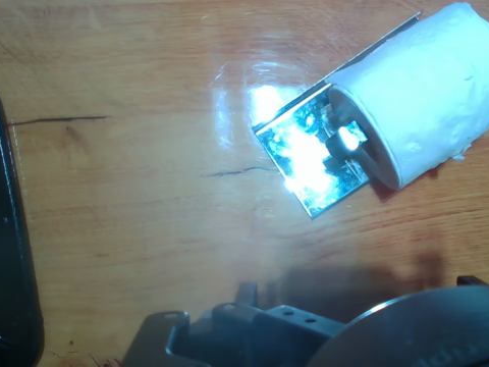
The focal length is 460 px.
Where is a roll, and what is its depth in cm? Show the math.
Location: (431, 90)
Edge pixels: (395, 36), (464, 150)
Size in the image = sqrt((464 - 395)^2 + (150 - 36)^2) = 133 px
True size ≈ 9.7 cm
Depth = focal length * true size / size in the image = 460 * 9.7 / 133 = 33.5 cm
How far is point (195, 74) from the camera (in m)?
0.425
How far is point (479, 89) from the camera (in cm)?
31.5
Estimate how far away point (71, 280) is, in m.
0.429
